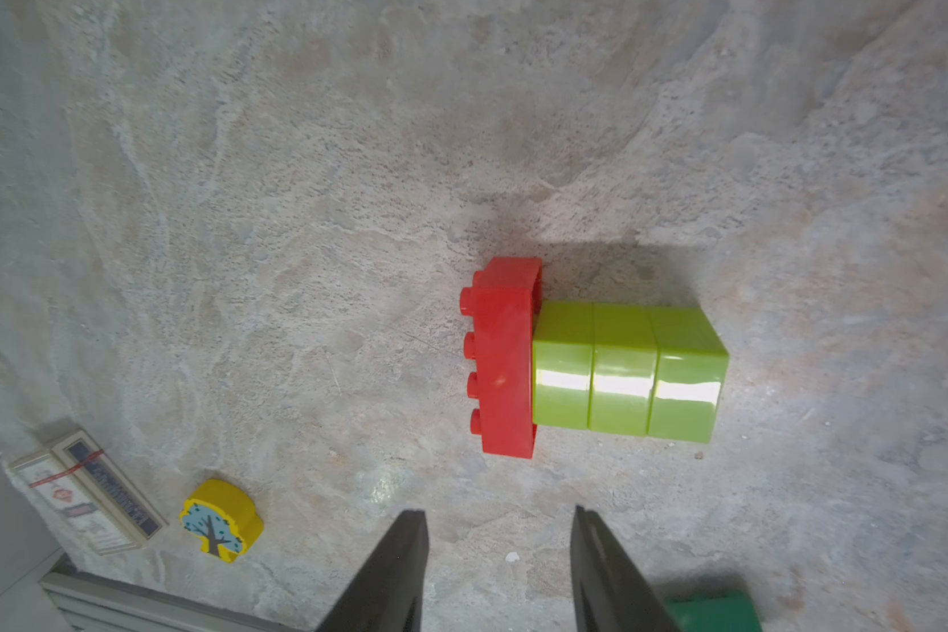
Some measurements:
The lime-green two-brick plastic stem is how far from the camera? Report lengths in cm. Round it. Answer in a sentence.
The depth is 11 cm.
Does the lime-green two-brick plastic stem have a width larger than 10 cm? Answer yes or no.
no
